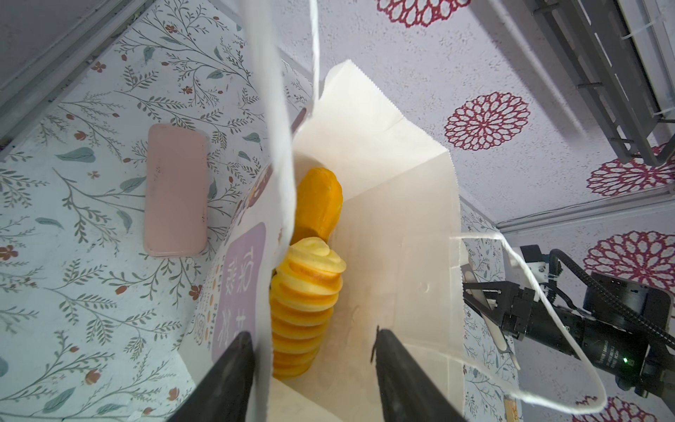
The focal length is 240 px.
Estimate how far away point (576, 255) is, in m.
0.71
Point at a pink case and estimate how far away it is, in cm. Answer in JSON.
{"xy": [177, 192], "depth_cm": 30.2}
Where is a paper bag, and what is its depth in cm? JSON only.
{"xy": [392, 167], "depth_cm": 22.2}
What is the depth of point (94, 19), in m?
0.37
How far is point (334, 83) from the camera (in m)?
0.16
